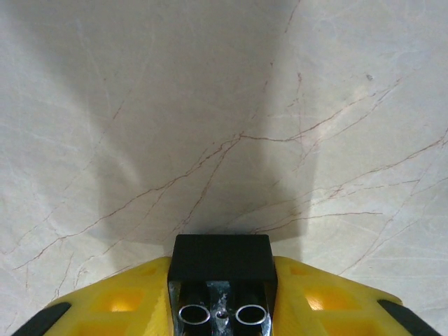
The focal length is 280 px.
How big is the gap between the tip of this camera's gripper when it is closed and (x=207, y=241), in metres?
0.01

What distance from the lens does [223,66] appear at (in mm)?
77

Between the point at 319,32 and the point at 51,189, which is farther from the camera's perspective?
the point at 51,189

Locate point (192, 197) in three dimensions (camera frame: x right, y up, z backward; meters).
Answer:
(-0.009, -0.010, -0.095)

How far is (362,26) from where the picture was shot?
2.85 inches

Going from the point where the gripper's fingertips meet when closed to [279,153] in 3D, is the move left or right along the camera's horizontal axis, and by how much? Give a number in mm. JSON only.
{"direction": "right", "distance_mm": 18}

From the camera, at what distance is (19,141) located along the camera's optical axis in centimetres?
8.7

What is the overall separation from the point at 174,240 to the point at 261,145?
48 mm

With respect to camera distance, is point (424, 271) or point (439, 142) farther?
point (424, 271)

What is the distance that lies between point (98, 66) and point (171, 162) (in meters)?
0.04

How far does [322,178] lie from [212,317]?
5.7 centimetres

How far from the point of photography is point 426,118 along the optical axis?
8.3cm

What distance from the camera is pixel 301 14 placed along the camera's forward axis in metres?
0.07

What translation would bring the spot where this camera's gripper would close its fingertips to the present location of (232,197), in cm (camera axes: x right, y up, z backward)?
(0.3, 2.5, -0.2)

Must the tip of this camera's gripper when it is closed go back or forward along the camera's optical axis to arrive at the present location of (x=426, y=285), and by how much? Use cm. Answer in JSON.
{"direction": "forward", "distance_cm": 1.9}

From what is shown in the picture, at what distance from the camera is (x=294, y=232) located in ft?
0.33

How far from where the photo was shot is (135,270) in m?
0.08

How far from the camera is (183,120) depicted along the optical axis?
8.3 cm

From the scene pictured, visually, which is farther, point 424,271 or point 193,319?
point 424,271

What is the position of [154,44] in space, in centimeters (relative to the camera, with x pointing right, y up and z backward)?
(-1.8, 3.4, -7.5)

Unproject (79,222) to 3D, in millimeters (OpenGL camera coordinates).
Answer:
(-51, -20, -100)

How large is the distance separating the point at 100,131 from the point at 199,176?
34 mm

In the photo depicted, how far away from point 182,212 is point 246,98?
1.79 inches

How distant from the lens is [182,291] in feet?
0.27

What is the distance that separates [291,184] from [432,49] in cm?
5.4
